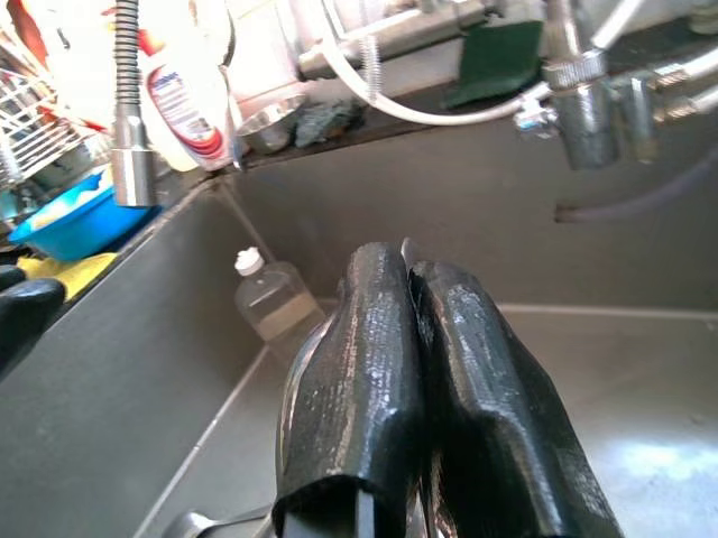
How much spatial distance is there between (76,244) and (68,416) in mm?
178

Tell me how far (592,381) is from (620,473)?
0.082m

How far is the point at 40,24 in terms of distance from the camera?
1.875 feet

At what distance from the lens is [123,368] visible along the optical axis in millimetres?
456

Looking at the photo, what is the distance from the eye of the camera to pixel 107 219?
47.5cm

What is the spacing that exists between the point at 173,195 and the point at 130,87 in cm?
30.8

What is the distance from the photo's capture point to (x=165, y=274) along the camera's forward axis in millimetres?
495

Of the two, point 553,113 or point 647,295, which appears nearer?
point 553,113

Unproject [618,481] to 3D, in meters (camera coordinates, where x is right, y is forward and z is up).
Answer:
(0.195, 0.326, -0.161)

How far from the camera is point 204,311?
533 millimetres

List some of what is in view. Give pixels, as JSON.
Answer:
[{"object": "small clear bottle", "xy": [269, 309]}]

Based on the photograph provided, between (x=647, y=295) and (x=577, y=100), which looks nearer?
(x=577, y=100)

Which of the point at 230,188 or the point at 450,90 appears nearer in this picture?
the point at 450,90

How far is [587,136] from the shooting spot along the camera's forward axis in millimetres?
203

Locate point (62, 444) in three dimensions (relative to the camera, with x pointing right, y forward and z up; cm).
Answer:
(-27.5, 41.1, -16.7)

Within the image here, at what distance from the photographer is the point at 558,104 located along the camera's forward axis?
20.5 centimetres

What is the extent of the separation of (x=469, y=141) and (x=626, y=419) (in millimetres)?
260

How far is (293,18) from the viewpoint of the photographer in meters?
0.402
